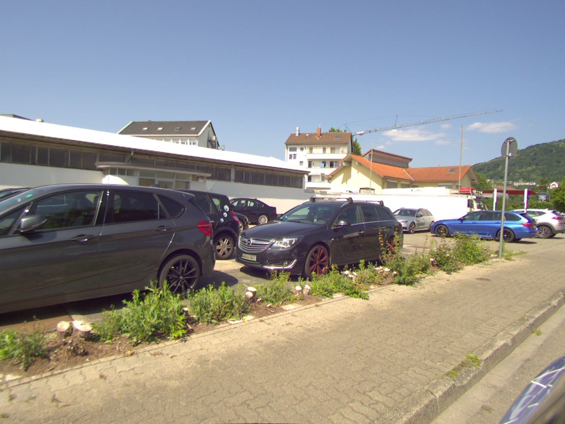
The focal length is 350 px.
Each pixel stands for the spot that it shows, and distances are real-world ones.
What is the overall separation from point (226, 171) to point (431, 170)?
40011 millimetres

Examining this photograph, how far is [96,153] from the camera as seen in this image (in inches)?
631

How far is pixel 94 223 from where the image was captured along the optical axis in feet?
13.6

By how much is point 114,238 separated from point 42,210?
85 centimetres

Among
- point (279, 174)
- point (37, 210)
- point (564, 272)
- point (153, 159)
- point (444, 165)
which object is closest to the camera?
point (37, 210)

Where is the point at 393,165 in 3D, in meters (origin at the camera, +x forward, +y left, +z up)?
(55.76, -17.14, 6.89)

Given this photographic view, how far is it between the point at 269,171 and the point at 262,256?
17.8 meters

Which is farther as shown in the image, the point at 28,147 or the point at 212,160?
the point at 212,160

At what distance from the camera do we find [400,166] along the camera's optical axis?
186 ft

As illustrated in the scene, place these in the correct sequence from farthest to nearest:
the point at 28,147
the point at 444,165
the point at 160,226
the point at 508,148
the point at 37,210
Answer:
the point at 444,165
the point at 28,147
the point at 508,148
the point at 160,226
the point at 37,210

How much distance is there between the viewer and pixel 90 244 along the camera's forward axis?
4.07 m

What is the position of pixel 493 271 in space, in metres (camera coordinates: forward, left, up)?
(7.71, -4.44, -1.21)

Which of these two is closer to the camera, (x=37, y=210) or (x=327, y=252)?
(x=37, y=210)

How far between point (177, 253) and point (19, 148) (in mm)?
13470

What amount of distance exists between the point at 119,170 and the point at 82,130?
5.59m

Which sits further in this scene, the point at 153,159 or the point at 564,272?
the point at 153,159

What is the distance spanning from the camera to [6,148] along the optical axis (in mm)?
13726

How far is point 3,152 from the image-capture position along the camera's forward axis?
13.6 m

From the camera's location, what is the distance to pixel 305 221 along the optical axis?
7204 millimetres

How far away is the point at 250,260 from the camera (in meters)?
6.49

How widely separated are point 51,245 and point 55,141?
547 inches

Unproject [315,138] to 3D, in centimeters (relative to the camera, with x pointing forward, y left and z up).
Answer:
(7270, -670, 1463)

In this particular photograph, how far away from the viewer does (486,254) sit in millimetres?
9058
